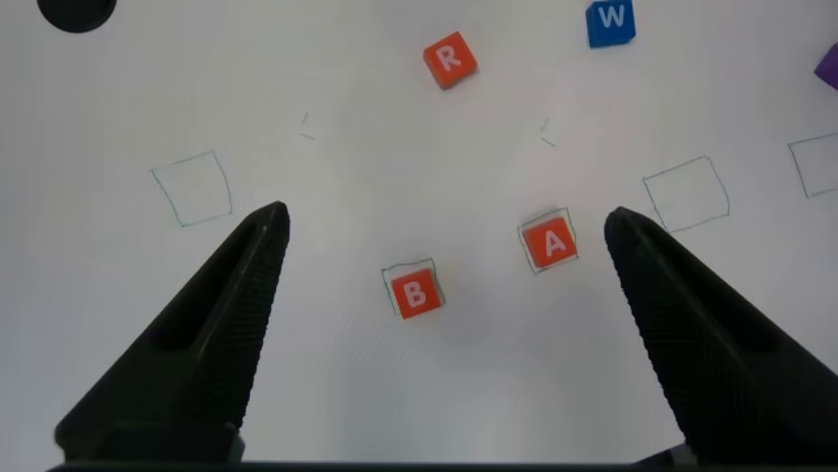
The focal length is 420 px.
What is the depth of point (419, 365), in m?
0.322
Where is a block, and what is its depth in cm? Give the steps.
Pixel: (449, 58)
Edge pixels: (439, 42), (461, 79)
Apparent span = √((461 − 439)² + (79 − 42)²) = 43 px
Real span ≈ 3.1 cm
Distance = focal length × real span ÷ apparent span = 420 × 3.1 ÷ 43 = 30.3 cm
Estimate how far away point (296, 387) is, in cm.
31.8
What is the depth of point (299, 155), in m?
0.322
